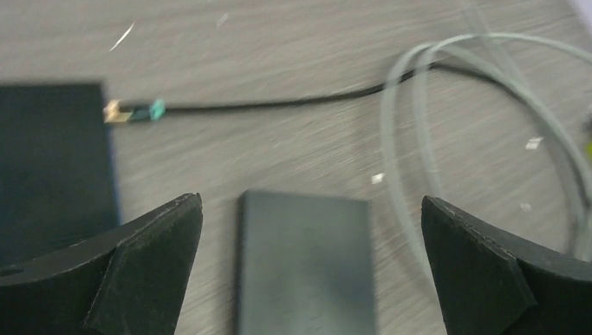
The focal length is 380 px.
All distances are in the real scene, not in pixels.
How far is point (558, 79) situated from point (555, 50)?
2.09 inches

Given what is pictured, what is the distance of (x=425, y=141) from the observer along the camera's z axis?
1.214 feet

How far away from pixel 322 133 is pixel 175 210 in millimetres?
219

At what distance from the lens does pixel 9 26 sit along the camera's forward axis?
270mm

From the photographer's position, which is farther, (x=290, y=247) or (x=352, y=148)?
(x=352, y=148)

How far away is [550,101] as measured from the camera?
0.468 meters

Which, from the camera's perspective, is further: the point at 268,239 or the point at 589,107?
the point at 589,107

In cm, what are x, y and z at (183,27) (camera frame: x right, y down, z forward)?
(-9.4, -11.8, 31.7)

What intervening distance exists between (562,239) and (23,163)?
19.22 inches

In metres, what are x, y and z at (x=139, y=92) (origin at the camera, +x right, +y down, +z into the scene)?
(-0.117, -0.057, 0.287)

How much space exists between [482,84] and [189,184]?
353 mm

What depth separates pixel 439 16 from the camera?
44.3cm

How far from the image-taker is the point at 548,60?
0.498 metres

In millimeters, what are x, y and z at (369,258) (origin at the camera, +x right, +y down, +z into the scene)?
(56, 68, 281)

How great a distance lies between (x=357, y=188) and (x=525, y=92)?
0.963 ft

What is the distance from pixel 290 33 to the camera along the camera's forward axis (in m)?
0.354

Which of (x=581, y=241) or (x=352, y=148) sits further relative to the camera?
(x=581, y=241)

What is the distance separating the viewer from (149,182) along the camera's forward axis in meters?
0.269

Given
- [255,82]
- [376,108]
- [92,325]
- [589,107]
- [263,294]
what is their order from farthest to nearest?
[589,107] → [376,108] → [255,82] → [263,294] → [92,325]

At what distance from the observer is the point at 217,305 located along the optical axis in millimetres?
258

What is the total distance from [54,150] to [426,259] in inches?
11.48

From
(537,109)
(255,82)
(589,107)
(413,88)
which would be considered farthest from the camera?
(589,107)

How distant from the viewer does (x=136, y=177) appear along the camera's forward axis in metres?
0.267
